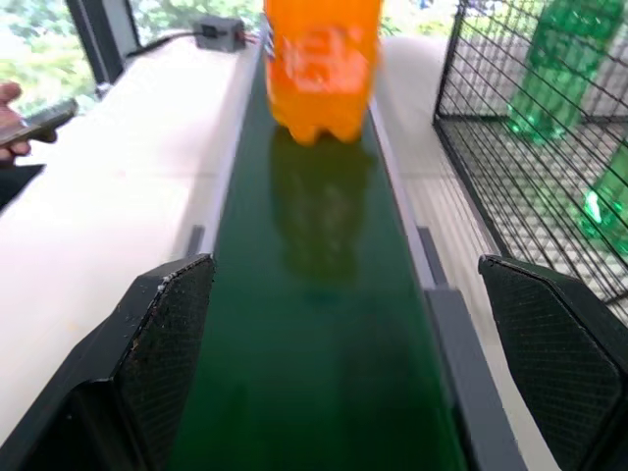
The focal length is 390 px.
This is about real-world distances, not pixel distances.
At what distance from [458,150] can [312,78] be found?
20.8 centimetres

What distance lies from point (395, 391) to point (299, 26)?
166mm

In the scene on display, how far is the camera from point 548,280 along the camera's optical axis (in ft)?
0.244

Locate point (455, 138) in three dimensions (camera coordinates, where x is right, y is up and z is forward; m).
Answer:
(0.139, 0.096, 0.376)

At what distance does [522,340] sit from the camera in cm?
8.2

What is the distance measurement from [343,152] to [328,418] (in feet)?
0.489

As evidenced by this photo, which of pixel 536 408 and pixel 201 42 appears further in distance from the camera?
pixel 201 42

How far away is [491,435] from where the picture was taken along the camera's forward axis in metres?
0.105

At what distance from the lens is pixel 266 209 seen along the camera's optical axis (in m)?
0.184

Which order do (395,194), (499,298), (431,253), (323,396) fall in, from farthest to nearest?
(395,194) → (431,253) → (323,396) → (499,298)

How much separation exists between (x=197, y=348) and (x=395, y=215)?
12.1 centimetres

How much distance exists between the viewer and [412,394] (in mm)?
120

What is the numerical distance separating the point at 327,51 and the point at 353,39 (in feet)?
0.046

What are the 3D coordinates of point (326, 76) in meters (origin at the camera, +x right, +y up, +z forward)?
(0.007, 0.083, 0.199)

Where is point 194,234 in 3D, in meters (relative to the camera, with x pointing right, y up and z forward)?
(-0.053, 0.002, 0.173)

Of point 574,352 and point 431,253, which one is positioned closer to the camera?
point 574,352

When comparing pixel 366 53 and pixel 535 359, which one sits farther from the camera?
pixel 366 53

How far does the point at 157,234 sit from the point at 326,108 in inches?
5.90

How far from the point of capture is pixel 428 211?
291mm

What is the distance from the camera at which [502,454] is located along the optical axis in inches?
3.97

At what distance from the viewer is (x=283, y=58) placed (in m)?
0.197

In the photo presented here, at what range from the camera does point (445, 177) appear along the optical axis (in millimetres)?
326

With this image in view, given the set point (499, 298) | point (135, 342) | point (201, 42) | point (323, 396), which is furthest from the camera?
point (201, 42)
